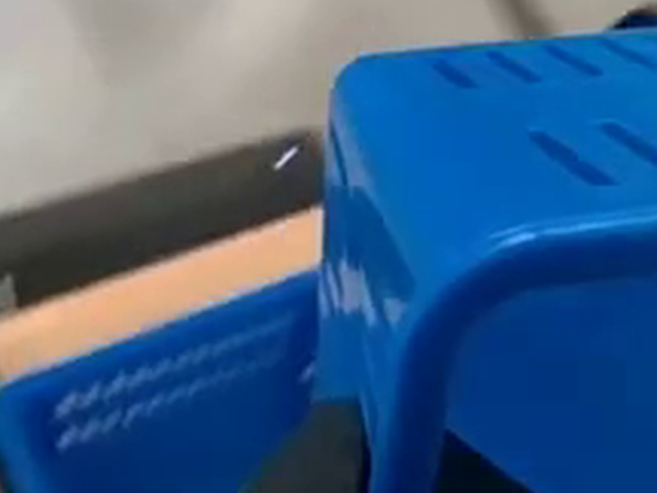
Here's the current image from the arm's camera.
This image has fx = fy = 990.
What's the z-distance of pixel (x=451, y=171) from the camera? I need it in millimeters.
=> 83 millimeters.
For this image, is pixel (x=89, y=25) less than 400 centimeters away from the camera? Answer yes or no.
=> Yes.
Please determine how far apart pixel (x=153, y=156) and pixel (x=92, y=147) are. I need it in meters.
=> 0.091 meters.
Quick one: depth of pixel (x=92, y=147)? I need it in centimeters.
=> 146.0 centimeters.
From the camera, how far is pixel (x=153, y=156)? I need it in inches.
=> 58.3 inches.
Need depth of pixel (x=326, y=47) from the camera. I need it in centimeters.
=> 165.3 centimeters.
